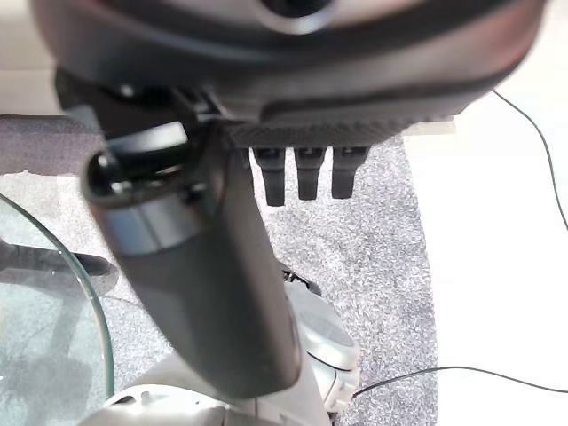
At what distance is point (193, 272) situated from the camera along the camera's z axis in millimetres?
62

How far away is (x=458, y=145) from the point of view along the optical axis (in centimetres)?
65.6

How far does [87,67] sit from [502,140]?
2.824 feet

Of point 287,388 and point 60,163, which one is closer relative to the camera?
point 287,388

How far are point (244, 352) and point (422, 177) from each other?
669 millimetres

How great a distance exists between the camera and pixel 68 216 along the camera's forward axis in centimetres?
61.0

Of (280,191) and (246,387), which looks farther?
(280,191)

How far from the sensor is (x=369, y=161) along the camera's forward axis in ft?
2.111

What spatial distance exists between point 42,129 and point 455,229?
101.5cm

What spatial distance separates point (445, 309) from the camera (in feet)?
1.860

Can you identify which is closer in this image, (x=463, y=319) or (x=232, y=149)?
(x=232, y=149)

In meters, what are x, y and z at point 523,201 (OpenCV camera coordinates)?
(0.565, -0.042, 0.623)

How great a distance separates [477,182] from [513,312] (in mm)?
297

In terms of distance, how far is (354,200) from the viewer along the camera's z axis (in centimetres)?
62.3

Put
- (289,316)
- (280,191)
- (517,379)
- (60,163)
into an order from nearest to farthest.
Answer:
(289,316)
(280,191)
(517,379)
(60,163)

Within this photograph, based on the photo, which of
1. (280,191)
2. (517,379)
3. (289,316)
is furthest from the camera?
(517,379)

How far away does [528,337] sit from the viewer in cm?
55.3

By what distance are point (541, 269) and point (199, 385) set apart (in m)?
0.777

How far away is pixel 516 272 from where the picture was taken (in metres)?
0.585

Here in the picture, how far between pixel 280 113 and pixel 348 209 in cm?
58.1

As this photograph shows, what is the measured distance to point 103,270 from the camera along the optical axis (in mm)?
551

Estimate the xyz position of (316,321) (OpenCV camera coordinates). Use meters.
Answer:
(0.032, 0.096, 0.252)

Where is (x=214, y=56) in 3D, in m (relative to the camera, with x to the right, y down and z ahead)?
(-0.012, -0.028, 0.047)
